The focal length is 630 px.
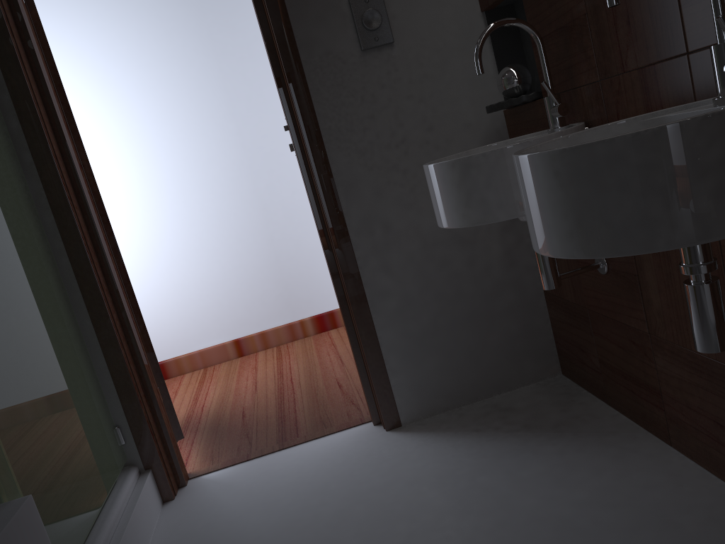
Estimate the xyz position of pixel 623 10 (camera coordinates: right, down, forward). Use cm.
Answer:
(54, -54, 131)

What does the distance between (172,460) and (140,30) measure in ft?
7.66

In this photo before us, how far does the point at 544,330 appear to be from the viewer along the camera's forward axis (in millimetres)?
2218

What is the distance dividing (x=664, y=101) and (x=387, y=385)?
127 cm

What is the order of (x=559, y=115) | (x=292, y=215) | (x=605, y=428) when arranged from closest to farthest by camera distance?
(x=559, y=115), (x=605, y=428), (x=292, y=215)

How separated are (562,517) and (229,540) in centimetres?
91

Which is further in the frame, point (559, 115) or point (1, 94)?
point (1, 94)

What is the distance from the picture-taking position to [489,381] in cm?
222

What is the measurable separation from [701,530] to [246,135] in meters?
2.89

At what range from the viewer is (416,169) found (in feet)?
6.80

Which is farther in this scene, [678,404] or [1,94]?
[1,94]

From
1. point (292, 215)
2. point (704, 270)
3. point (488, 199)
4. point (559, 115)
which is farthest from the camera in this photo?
point (292, 215)

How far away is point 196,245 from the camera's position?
11.7 feet

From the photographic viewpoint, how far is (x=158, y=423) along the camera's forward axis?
215 centimetres

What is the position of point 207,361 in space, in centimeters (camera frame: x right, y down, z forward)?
(-90, 52, 363)

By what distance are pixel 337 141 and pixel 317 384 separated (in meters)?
1.25

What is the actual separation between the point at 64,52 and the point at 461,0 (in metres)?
2.32

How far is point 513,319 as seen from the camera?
220cm

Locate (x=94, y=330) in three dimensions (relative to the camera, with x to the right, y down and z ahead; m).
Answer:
(-0.85, 0.19, 2.00)

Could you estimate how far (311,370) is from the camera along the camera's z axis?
3.06 metres

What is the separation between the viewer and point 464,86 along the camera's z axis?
2.06m

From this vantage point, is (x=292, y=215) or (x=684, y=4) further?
(x=292, y=215)

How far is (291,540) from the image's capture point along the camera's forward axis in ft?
5.55
